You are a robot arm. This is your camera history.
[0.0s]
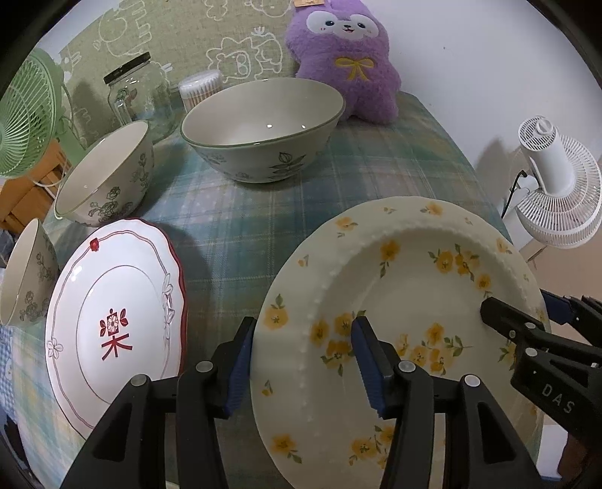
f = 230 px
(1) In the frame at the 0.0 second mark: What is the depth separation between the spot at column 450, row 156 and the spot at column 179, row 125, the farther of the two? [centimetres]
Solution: 5.7 cm
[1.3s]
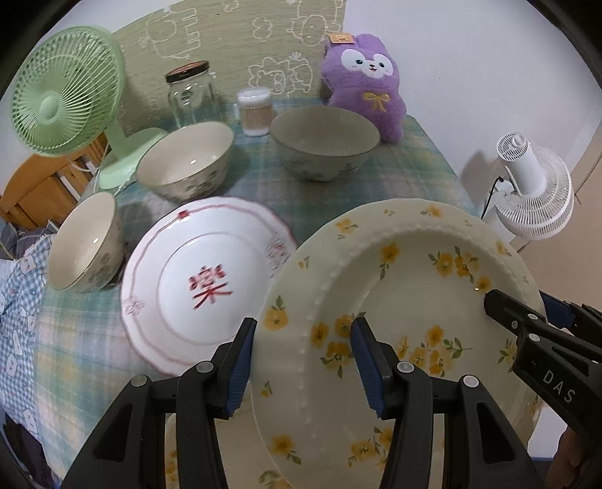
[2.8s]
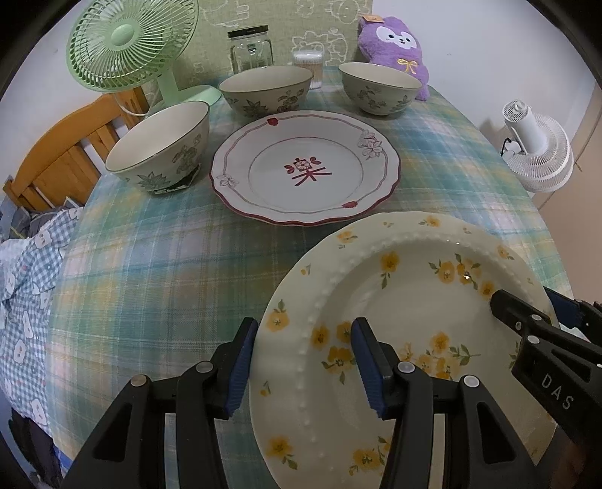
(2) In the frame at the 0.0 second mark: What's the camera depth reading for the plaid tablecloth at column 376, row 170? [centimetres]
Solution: 19.6 cm
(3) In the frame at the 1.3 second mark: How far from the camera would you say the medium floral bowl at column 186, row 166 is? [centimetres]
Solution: 25.2 cm
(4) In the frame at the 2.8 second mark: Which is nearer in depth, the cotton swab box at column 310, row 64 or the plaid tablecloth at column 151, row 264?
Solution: the plaid tablecloth
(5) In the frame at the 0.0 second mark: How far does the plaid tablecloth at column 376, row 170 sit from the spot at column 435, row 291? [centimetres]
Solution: 12.3 cm
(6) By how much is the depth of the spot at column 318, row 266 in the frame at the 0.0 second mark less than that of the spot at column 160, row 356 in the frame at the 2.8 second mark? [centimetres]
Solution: 2.6 cm
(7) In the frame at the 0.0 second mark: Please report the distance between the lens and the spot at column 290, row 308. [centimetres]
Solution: 10.9 cm
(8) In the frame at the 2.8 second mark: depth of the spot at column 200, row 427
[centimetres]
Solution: 4.7 cm
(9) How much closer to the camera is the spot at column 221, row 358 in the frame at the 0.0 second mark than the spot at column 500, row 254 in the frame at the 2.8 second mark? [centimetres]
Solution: 3.7 cm
